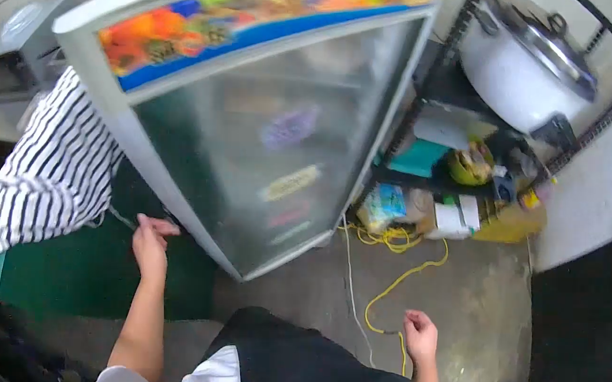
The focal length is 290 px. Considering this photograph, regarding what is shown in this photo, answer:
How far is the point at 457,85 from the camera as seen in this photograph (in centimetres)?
71.9

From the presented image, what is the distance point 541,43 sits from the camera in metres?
0.454

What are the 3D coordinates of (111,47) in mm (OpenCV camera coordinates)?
(-152, -109, 167)

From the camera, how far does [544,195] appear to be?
46.72 inches

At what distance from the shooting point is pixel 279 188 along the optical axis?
22.84 inches

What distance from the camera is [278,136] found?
1.390 feet

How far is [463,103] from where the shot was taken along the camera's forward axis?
2.456ft

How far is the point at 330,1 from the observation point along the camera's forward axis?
9.67 inches

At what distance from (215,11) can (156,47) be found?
57mm

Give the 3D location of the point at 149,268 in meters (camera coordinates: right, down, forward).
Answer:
(-0.246, 0.125, 0.399)

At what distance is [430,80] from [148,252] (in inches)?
30.05

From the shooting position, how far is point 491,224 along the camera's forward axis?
4.559ft

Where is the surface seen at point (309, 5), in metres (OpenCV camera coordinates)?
(0.004, -0.177, 0.238)

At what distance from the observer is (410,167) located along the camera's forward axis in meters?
1.005
